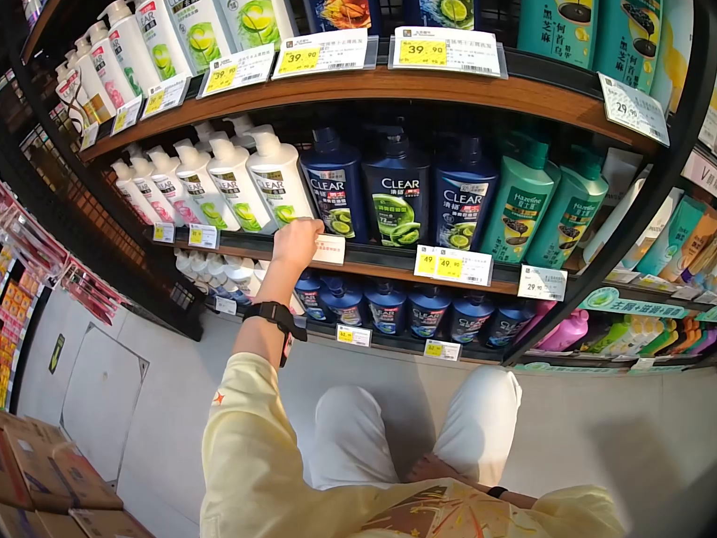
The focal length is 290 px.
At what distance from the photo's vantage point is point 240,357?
10.81 inches

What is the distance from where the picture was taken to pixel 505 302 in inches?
21.88

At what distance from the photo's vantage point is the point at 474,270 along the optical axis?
434 mm

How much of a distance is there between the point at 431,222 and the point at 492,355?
1.531ft

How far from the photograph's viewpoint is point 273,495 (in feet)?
0.526

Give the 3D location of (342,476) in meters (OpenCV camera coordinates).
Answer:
(-0.027, 0.395, 0.444)

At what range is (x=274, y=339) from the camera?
12.32 inches

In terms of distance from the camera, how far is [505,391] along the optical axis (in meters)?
0.455

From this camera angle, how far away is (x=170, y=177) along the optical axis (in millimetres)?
456

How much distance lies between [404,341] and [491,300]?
0.278 metres

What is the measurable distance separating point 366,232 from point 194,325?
0.776 metres

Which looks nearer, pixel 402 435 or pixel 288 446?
pixel 288 446

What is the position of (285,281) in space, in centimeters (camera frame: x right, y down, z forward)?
(-9.7, 1.7, 37.8)

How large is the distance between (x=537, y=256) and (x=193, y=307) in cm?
104.4

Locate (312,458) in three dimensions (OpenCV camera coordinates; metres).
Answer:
(-0.091, 0.389, 0.493)

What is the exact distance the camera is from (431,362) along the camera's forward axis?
79.7cm

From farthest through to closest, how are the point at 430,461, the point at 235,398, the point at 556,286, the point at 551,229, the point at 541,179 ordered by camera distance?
the point at 430,461 > the point at 556,286 > the point at 551,229 > the point at 541,179 > the point at 235,398

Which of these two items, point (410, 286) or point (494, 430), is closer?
point (494, 430)

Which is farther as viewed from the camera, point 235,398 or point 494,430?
point 494,430

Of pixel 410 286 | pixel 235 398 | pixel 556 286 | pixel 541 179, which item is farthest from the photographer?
pixel 410 286

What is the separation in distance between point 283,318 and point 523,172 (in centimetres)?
34.7

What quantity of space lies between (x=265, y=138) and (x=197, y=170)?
15.8 centimetres

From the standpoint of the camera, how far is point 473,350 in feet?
2.280
